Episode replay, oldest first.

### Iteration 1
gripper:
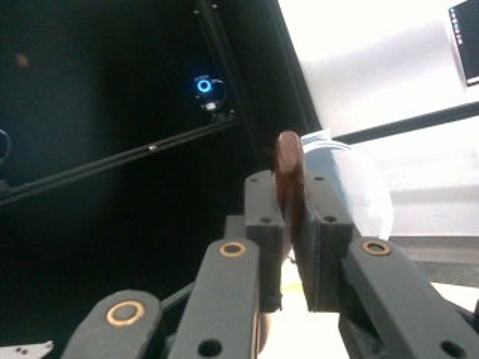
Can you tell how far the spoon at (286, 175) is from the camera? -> Close to 0.3 feet.

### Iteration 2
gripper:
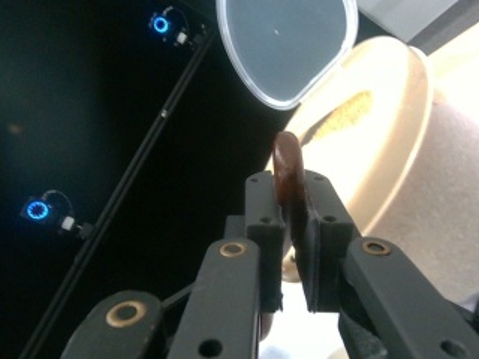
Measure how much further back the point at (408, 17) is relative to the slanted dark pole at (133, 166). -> 1.6 feet more distance.
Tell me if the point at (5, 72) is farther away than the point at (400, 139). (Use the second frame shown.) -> Yes.
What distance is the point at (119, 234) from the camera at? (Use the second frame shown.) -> Estimated at 3.9 feet.
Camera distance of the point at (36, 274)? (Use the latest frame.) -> 3.5 feet or so.
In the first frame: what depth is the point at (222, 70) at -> It's roughly 5.2 feet from the lens.
